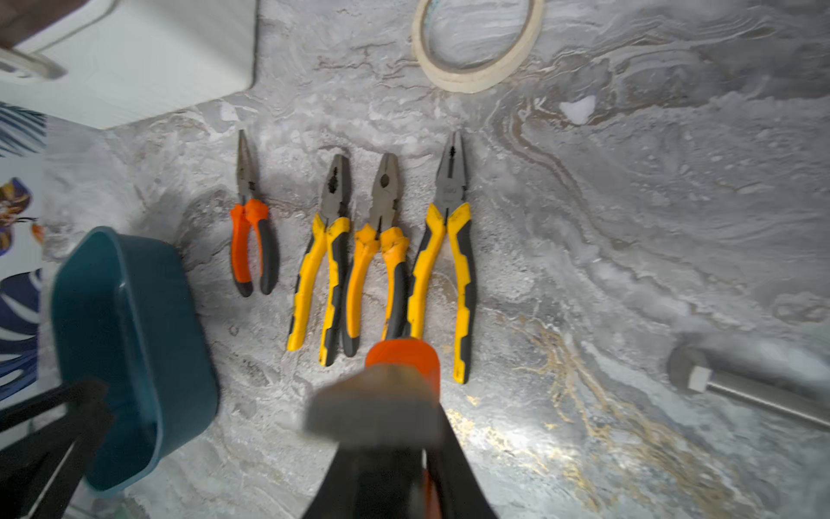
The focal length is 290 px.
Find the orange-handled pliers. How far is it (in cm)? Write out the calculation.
Position in the image: (249, 215)
Endpoints: (230, 214), (268, 212)
Size in pixels = √((268 − 230)² + (214 − 212)²) = 38 px
Physical size ≈ 4.0 cm
Distance from the camera = focal length × physical size ÷ size in pixels = 290 × 4.0 ÷ 38 = 30.5 cm
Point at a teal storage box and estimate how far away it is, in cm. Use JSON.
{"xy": [162, 381], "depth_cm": 28.0}
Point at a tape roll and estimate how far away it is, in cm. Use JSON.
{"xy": [456, 80], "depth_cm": 22.5}
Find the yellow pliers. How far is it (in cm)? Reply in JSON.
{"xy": [448, 215], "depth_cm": 22.3}
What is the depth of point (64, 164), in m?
0.487
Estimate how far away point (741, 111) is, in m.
0.174
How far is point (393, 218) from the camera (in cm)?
24.1
